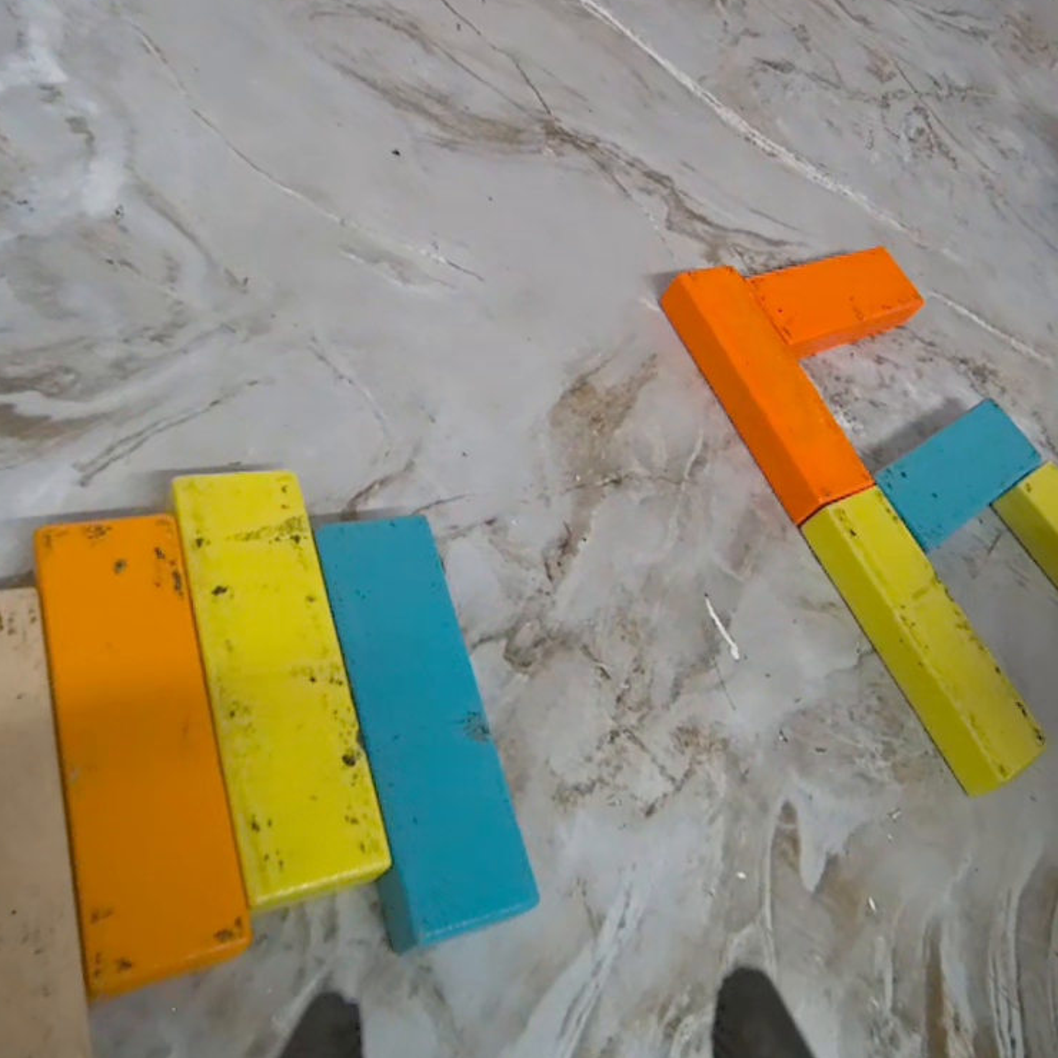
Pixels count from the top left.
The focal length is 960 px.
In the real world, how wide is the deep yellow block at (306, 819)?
Roughly 3 centimetres
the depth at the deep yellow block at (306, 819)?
Roughly 19 centimetres
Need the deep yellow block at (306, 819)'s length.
Roughly 9 centimetres
